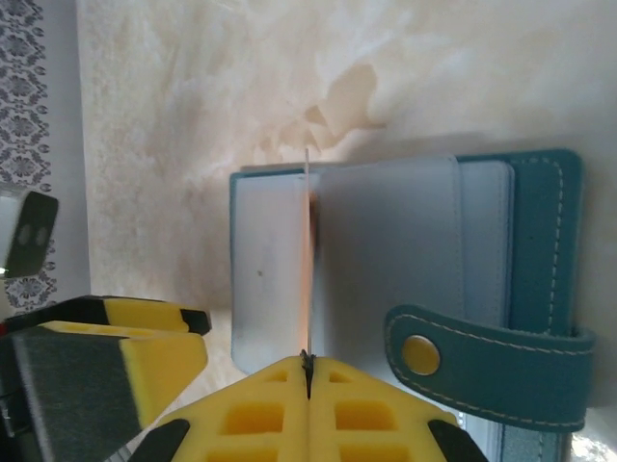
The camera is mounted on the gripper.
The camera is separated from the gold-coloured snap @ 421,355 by 0.090 metres.
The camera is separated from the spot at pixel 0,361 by 0.135 metres.
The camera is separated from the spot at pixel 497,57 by 0.102 metres.
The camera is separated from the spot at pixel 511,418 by 0.083 metres.
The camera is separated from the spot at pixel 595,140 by 0.086 metres.
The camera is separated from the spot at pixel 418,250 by 0.111 metres.
